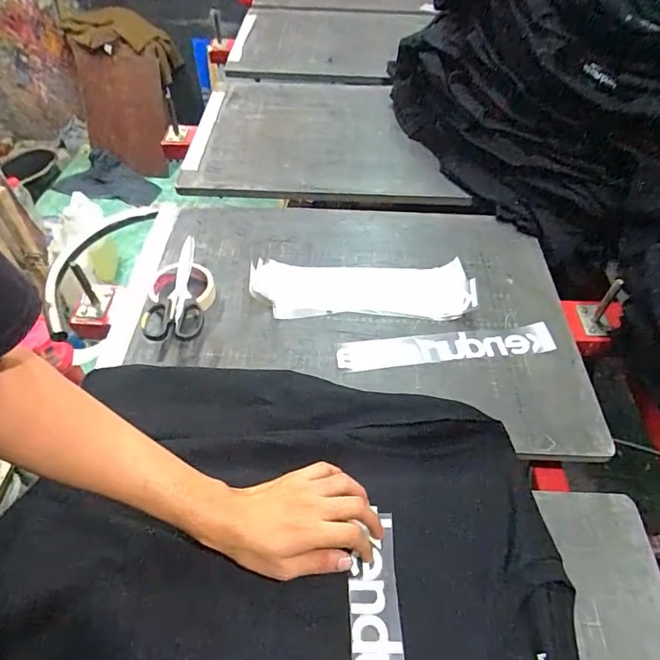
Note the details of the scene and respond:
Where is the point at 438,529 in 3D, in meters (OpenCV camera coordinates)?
(0.114, 0.210, 0.499)

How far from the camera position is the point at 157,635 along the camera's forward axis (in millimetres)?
430

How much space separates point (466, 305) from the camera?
0.669 meters

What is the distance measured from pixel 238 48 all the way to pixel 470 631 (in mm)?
1434

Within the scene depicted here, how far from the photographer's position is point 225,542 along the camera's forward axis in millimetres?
434

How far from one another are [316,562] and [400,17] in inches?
64.64

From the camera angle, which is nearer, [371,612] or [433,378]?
[371,612]

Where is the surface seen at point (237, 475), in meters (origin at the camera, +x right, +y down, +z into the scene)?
(-0.102, 0.160, 0.521)

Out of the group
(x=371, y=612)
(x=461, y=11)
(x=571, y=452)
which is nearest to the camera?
(x=371, y=612)

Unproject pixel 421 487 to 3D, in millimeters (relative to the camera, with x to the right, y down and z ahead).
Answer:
(100, 174, 518)

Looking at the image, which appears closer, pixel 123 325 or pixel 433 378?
pixel 433 378

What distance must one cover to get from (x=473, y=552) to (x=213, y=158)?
0.849 meters

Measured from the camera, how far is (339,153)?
97.9cm

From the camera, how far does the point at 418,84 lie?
99.8 cm

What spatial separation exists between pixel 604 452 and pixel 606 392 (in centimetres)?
19.3

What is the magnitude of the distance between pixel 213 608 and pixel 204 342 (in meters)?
0.323

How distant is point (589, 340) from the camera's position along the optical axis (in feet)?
2.281

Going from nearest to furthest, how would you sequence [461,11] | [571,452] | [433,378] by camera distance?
[571,452]
[433,378]
[461,11]

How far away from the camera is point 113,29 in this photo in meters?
2.315

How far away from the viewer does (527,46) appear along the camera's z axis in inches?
30.36

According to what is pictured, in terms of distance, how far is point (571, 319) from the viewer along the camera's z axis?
0.711m

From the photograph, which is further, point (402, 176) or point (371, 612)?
point (402, 176)

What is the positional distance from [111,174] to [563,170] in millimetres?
2357
